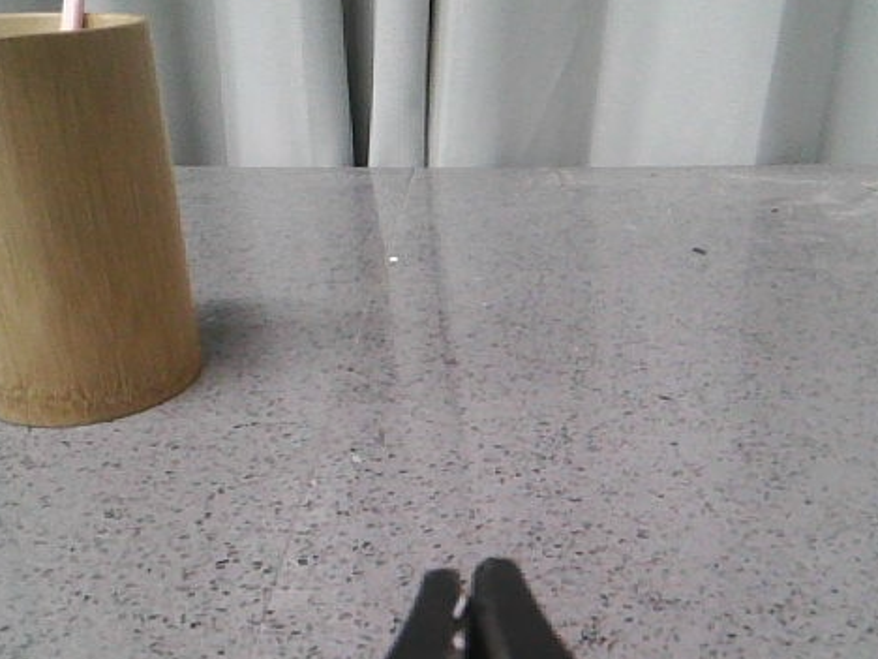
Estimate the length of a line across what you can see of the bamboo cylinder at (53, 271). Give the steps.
True span ≈ 14.7 cm
Edge pixels: (11, 16), (79, 423)
Span in pixels = √((79 - 11)² + (423 - 16)²) = 413 px
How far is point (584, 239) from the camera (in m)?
0.511
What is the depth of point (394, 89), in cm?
64.1
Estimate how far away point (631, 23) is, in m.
0.647
